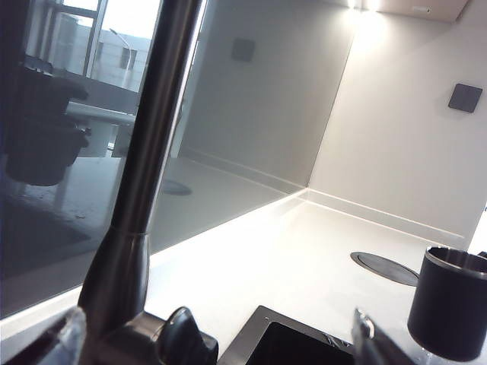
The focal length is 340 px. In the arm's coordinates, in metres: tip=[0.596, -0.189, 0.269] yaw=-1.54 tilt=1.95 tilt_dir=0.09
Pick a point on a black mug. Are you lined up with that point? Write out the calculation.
Black mug: pixel (447, 323)
Going straight down, the gripper lands: below the image
Gap right in the image ≈ 0.257 m
Gap up in the image ≈ 0.277 m
Image right, in the arm's axes = (cos(yaw), sin(yaw)) = (cos(-1.54), sin(-1.54)) = (0.031, -1.000)
Image up, in the arm's axes = (-sin(yaw), cos(yaw)) = (1.000, 0.031)
Move = gap right × image right + gap up × image up = 0.257 × (0.031, -1.000) + 0.277 × (1.000, 0.031) = (0.285, -0.248) m
Goal = tip + move = (0.596, -0.189) + (0.285, -0.248) = (0.881, -0.437) m
Length of the move = √(0.285² + (-0.248)²) = 0.378 m
Lined up (within 0.02 m)? 0.378 ≥ 0.02, so no
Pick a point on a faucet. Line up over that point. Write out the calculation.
Faucet: pixel (124, 334)
Going straight down, the gripper lands: below the image
Gap right in the image ≈ -0.053 m
Gap up in the image ≈ 0.105 m
Image right, in the arm's axes = (cos(yaw), sin(yaw)) = (cos(-1.54), sin(-1.54)) = (0.031, -1.000)
Image up, in the arm's axes = (-sin(yaw), cos(yaw)) = (1.000, 0.031)
Move = gap right × image right + gap up × image up = -0.053 × (0.031, -1.000) + 0.105 × (1.000, 0.031) = (0.103, 0.056) m
Goal = tip + move = (0.596, -0.189) + (0.103, 0.056) = (0.699, -0.133) m
Length of the move = √(0.103² + 0.056²) = 0.117 m
Lined up before moving (within 0.02 m)? 0.117 ≥ 0.02, so no
